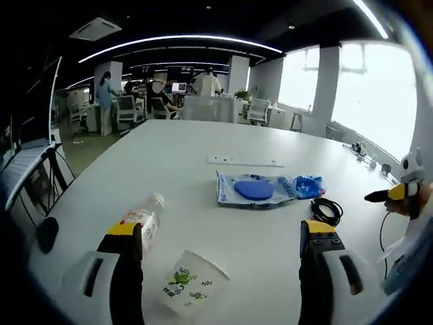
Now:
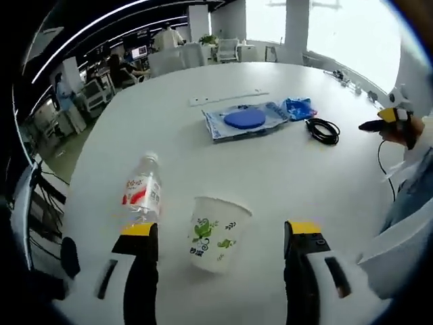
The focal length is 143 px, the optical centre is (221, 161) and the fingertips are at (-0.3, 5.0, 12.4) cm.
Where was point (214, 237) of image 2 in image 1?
[189, 286]
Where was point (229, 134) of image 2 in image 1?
[234, 201]
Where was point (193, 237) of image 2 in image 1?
[170, 280]
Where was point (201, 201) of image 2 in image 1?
[188, 255]
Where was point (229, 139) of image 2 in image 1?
[233, 206]
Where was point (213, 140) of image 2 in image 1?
[218, 203]
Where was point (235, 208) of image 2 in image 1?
[215, 271]
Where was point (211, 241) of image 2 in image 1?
[185, 289]
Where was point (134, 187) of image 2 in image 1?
[134, 218]
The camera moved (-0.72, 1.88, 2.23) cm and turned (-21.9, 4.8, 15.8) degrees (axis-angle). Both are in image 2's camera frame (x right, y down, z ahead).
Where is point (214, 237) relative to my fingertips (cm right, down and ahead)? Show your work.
Same point in image 1: (189, 286)
Lens distortion: too large to triangulate
Depth by eye ≈ 13.4 cm
Right of the camera ≈ -0.7 cm
Down from the camera ≈ 7.9 cm
From the fingertips = (right, down, depth) - fingertips = (-0.7, 7.9, 13.4) - (-0.3, 5.0, 12.4) = (-0.4, 2.9, 1.0) cm
Would closing now pinch that exact spot? no
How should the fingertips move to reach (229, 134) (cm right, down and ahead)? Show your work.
Same point in image 1: (234, 201)
Lens distortion: small
With the camera's turn undone = (234, 201) rotated by (21.9, -4.8, -15.8) degrees = (224, 143)
Shift in y = 143 - 134 = 9 px, too small to triangulate
Depth by eye ≈ 30.5 cm
Right of the camera = (x - centre x) × depth / focal length = (229 - 221) × 30.5 / 143 = 1.7 cm
Down from the camera = (y - centre y) × depth / focal length = (134 - 161) × 30.5 / 143 = -5.8 cm
From the fingertips = (right, down, depth) - fingertips = (1.7, -5.8, 30.5) - (-0.3, 5.0, 12.4) = (2.0, -10.8, 18.1) cm
Would closing now pinch that exact spot? no
